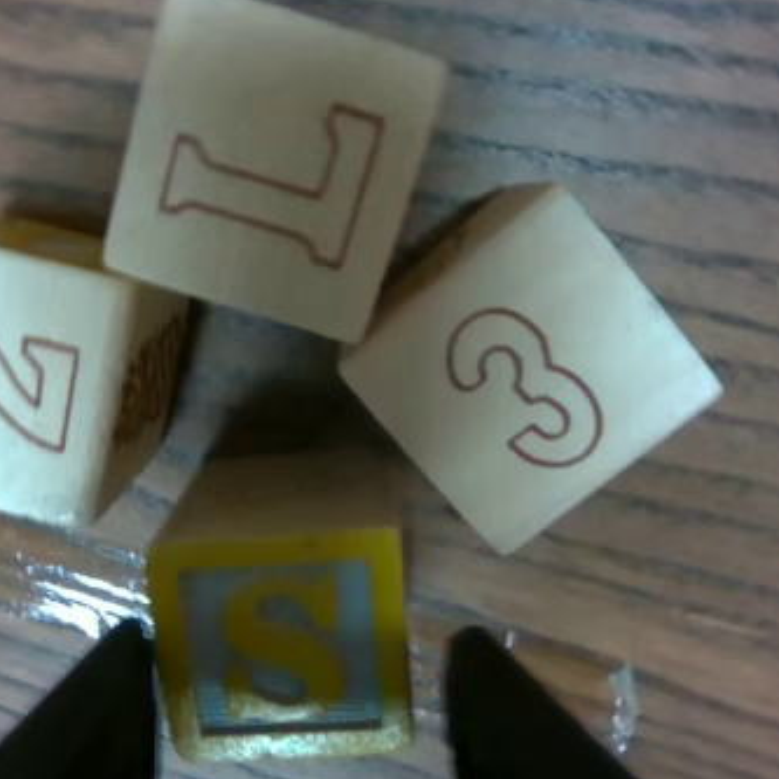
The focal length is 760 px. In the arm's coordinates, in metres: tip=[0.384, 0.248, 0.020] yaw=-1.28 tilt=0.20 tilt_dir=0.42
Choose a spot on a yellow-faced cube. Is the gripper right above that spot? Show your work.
Yellow-faced cube: pixel (272, 571)
Spot straight below the gripper: (319, 663)
Offset right in the picture ≈ -0.005 m
Offset up in the picture ≈ 0.015 m
Picture right, in the arm's axes = (cos(yaw), sin(yaw)) = (cos(-1.28), sin(-1.28)) = (0.287, -0.958)
Picture up, in the arm's axes = (-sin(yaw), cos(yaw)) = (0.958, 0.287)
Move = offset right * picture right + offset up * picture up = -0.005 * (0.287, -0.958) + 0.015 * (0.958, 0.287) = (0.013, 0.009) m
New position = tip + move = (0.384, 0.248) + (0.013, 0.009) = (0.397, 0.257) m
Distance to move = sqrt(0.013^2 + 0.009^2) = 0.016 m
Lined up (within 0.02 m)? 0.016 < 0.02, so yes
